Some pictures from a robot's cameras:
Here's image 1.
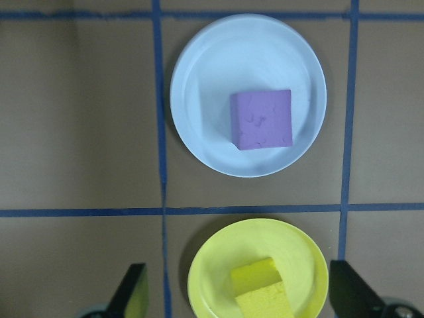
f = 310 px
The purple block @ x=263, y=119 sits 32.8 cm from the camera.
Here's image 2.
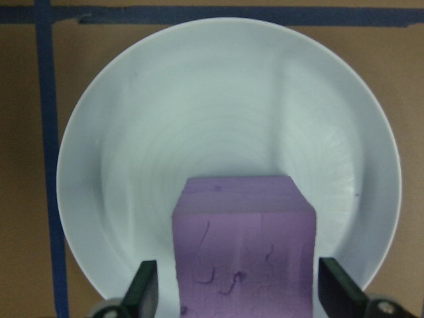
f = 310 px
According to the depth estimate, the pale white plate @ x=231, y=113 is 18.1 cm from the camera.
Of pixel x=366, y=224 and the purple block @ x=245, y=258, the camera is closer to the purple block @ x=245, y=258.
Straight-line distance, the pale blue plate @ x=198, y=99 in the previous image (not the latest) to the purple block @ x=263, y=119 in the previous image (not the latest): 9.7 cm.
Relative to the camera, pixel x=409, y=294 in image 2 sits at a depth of 19.7 cm.
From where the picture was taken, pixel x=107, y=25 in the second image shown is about 17.9 cm away.
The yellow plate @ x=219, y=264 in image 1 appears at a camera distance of 42.3 cm.
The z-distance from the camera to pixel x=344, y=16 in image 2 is 17.2 cm.
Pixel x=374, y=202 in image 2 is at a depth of 18.1 cm.
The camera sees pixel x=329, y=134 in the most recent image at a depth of 17.9 cm.
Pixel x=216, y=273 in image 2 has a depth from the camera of 13.2 cm.
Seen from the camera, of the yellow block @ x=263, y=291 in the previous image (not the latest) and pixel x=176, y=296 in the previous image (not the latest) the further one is pixel x=176, y=296 in the previous image (not the latest).
